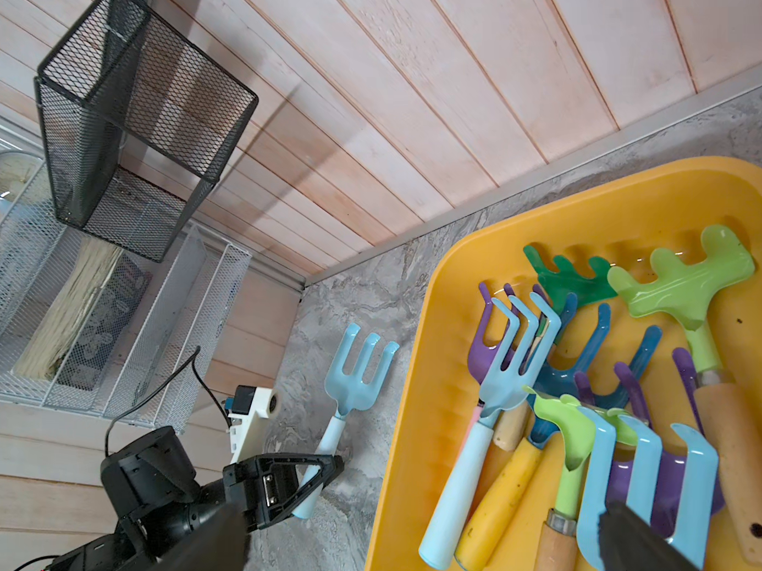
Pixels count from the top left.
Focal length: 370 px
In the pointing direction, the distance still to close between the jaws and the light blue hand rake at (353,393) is 317 mm.
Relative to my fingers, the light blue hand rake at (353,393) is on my left.
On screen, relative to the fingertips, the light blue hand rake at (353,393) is higher.
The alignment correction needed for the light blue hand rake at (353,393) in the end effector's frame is 97 mm to the left and 207 mm down.
